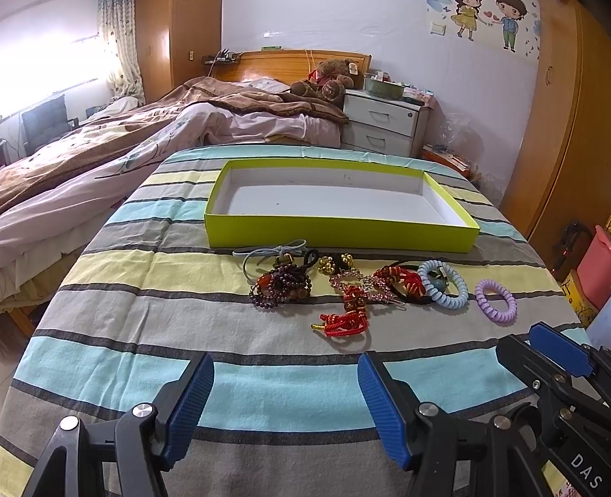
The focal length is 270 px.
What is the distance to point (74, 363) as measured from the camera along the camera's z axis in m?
0.123

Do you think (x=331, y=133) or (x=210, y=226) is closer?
(x=210, y=226)

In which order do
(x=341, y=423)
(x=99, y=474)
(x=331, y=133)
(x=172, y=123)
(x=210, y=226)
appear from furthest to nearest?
(x=331, y=133) → (x=172, y=123) → (x=210, y=226) → (x=341, y=423) → (x=99, y=474)

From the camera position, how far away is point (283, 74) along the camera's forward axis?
1.761m

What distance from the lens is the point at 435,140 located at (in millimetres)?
1446

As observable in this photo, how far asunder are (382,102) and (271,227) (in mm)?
1249

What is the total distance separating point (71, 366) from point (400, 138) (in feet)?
4.678

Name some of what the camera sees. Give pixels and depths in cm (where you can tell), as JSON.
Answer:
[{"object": "beads", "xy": [279, 284], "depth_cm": 19.1}, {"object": "red cord", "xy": [342, 322]}]

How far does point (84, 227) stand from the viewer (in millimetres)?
489

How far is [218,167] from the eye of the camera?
1.310ft

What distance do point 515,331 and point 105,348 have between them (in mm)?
335

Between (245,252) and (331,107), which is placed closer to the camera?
(245,252)

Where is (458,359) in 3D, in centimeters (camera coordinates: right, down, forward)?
(11.2, 7.6, 16.1)

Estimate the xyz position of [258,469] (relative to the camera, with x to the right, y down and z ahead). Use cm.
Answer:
(-2.2, 10.8, 10.0)

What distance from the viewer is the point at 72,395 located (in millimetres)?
104

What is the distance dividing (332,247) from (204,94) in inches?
76.82

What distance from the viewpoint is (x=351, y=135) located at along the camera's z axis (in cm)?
135.3

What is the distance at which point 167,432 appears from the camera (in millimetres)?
57
